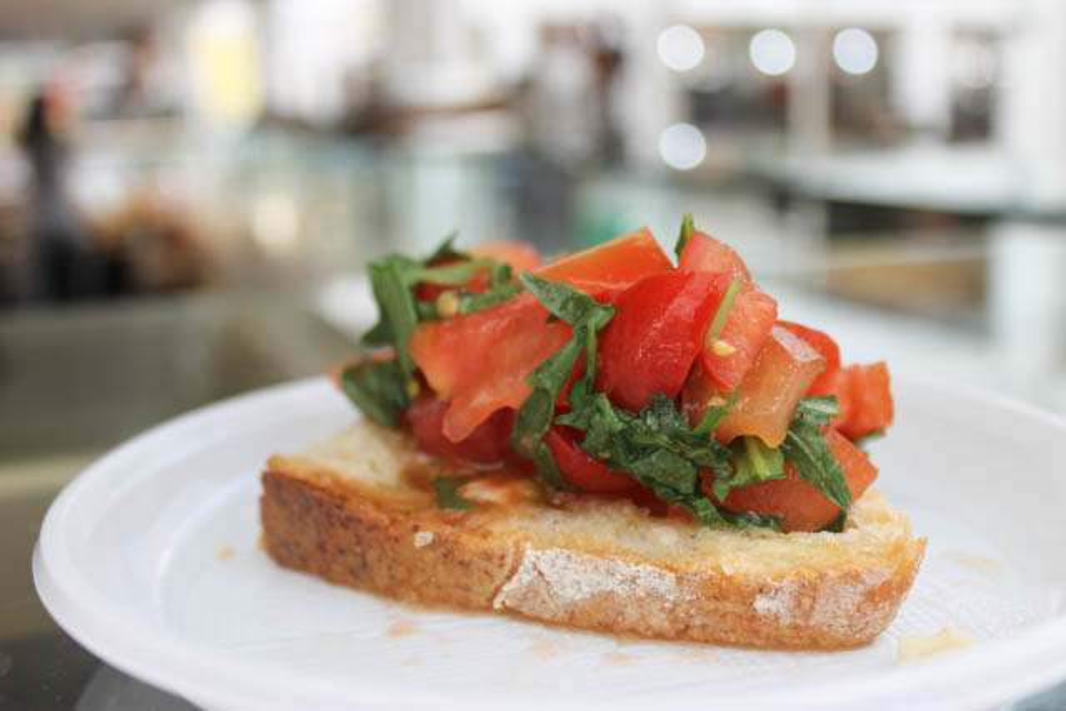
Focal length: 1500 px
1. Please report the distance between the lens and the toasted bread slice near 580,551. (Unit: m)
0.279 m
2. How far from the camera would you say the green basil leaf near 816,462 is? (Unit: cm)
27.0 cm
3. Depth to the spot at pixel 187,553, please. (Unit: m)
0.292 m
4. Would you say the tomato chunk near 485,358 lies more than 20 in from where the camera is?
no
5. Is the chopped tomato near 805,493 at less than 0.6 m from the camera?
yes
